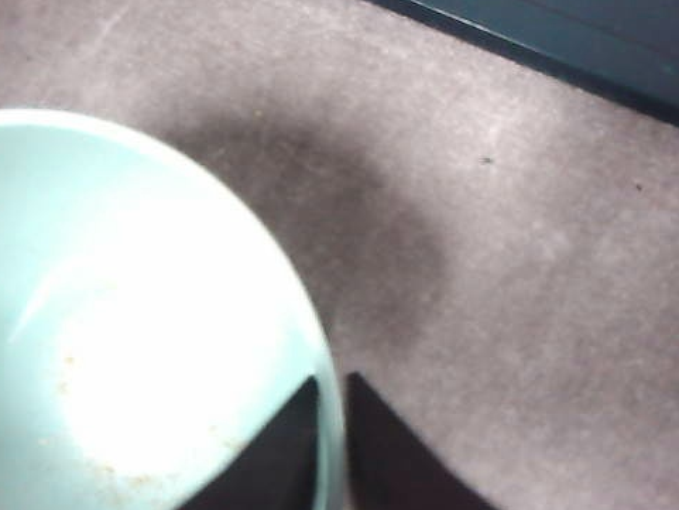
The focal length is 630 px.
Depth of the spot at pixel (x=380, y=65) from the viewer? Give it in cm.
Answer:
Approximately 16.1cm.
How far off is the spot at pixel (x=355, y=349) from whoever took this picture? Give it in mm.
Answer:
The camera is 157mm from the spot at pixel (x=355, y=349).
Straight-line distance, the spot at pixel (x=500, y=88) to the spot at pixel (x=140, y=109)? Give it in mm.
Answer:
I get 95mm.
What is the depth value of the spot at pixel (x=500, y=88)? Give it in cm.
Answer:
Depth: 15.5cm.
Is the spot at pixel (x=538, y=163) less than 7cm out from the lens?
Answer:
no
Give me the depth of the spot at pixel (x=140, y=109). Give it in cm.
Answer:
About 17.1cm.
